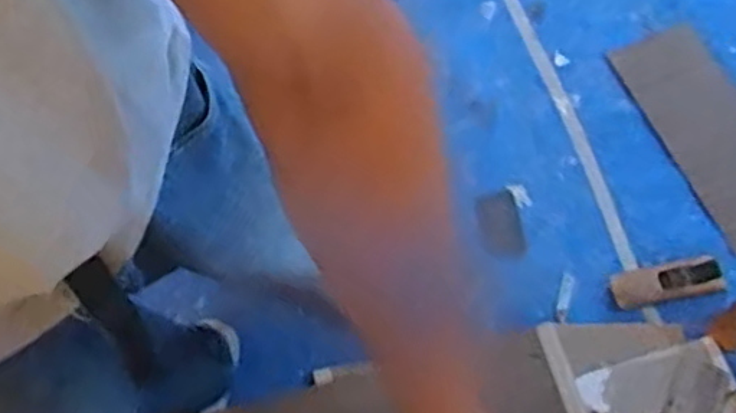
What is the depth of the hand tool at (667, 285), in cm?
126.6
